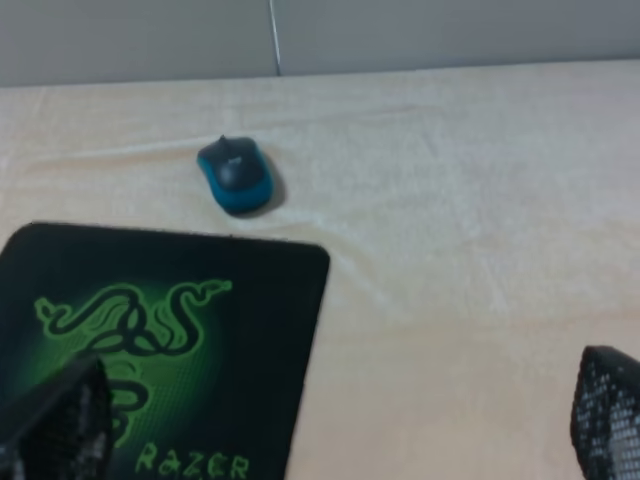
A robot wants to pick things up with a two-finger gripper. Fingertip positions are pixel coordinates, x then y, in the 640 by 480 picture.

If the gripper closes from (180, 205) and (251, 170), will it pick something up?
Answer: No

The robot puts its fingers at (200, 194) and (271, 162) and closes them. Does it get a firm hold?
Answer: Yes

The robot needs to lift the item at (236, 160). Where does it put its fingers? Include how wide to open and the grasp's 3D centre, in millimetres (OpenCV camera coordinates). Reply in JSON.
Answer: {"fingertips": [[196, 191], [275, 165]], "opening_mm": 76, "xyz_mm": [-74, -60, 545]}

